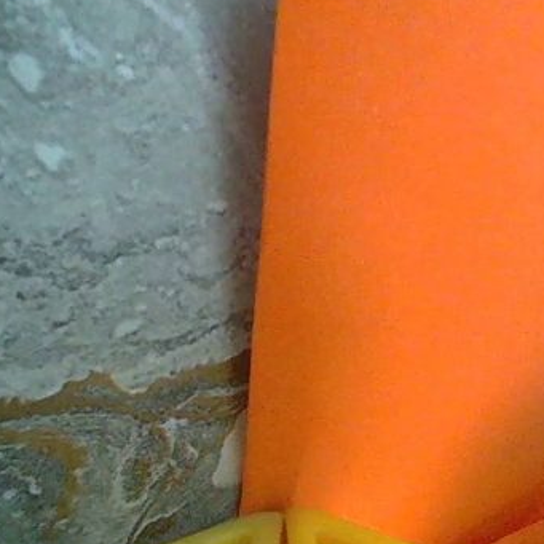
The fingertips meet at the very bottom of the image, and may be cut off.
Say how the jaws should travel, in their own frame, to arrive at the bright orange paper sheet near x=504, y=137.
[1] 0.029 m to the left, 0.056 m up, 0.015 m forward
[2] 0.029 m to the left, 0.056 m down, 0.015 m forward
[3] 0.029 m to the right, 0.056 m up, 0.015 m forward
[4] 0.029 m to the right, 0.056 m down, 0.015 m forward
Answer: 3
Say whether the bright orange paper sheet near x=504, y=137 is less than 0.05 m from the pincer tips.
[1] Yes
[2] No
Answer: 2
